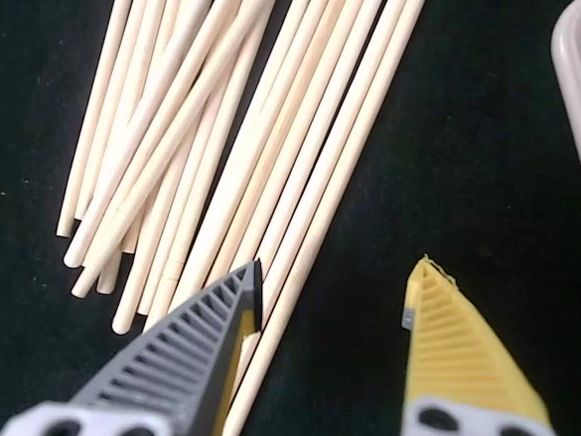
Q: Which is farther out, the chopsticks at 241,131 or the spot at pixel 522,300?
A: the chopsticks at 241,131
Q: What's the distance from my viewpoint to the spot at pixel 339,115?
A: 14.9 centimetres
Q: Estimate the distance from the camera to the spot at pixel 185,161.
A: 16.1 centimetres
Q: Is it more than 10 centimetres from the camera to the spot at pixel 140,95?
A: yes
